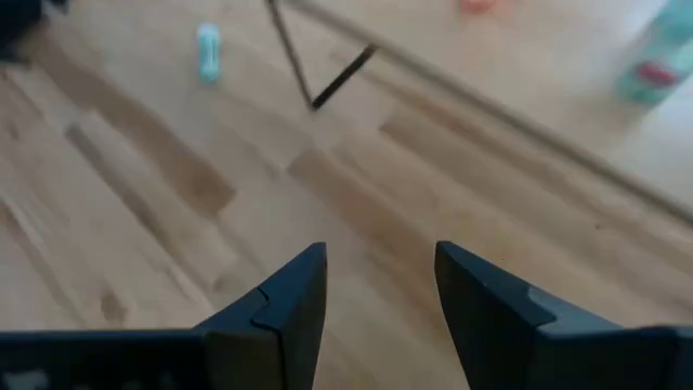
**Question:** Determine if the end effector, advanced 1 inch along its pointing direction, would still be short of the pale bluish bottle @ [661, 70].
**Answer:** yes

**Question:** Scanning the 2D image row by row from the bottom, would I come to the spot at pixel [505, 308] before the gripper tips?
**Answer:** Yes.

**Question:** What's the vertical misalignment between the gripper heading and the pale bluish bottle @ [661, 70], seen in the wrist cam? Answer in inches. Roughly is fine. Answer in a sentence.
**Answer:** On the wrist cam picture, the pale bluish bottle @ [661, 70] is away from where the fingers aim, vertically, by 2 inches up.

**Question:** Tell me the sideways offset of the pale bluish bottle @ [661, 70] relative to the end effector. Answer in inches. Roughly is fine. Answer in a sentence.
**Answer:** For the fingers to line up with the pale bluish bottle @ [661, 70], the hand should shift 5 inches to the right.

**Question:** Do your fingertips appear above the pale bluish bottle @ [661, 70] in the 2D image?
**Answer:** No.

